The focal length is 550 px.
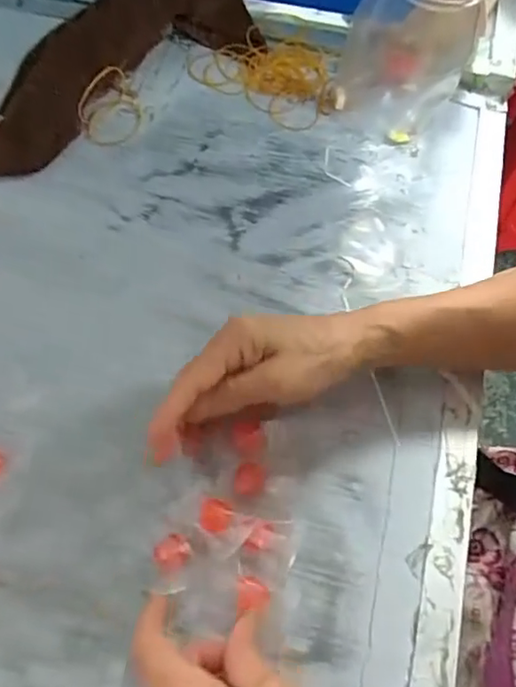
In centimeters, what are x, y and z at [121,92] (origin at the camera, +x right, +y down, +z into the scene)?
(-12.8, -23.5, 51.6)

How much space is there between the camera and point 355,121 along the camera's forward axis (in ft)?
1.644

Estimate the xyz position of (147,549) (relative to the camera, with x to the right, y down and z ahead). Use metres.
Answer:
(-0.068, 0.128, 0.344)

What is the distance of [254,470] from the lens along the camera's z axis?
0.362 meters

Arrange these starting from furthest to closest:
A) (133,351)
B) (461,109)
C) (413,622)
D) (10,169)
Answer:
(461,109)
(10,169)
(133,351)
(413,622)

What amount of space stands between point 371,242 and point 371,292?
0.048m

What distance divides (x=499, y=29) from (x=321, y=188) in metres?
0.277

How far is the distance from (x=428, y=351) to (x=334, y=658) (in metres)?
0.191

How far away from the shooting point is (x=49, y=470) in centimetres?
36.6

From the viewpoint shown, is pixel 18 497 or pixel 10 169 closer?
pixel 18 497

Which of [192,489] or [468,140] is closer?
[192,489]

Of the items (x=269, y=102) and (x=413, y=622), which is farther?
(x=269, y=102)

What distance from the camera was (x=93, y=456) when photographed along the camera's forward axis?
1.222ft

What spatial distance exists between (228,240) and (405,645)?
307 mm

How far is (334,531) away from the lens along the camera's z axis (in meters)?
0.353

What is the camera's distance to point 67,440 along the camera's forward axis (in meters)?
0.378

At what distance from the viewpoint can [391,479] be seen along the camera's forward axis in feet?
1.207

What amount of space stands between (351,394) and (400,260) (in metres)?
0.130

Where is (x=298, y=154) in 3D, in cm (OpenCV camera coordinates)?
(3.5, -16.6, 48.5)

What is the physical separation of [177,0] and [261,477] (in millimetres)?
470

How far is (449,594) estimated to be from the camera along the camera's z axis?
334 millimetres

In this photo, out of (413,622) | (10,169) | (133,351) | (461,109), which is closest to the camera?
(413,622)

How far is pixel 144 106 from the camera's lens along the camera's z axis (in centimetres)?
51.0
